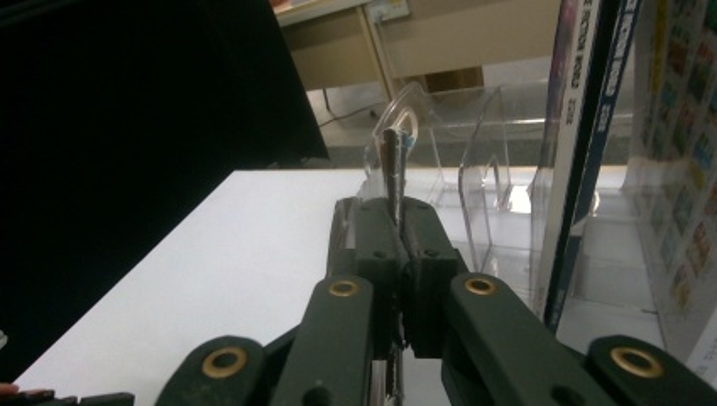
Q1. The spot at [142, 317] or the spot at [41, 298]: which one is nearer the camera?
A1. In the comparison between the spot at [142, 317] and the spot at [41, 298], the closer to the camera is the spot at [142, 317].

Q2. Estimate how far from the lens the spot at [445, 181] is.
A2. The estimated depth of the spot at [445, 181] from the camera is 46 cm.

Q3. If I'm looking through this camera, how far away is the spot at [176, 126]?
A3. The range from the camera to the spot at [176, 126] is 147 cm.

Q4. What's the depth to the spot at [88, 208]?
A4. In this image, the depth of the spot at [88, 208] is roughly 120 cm.

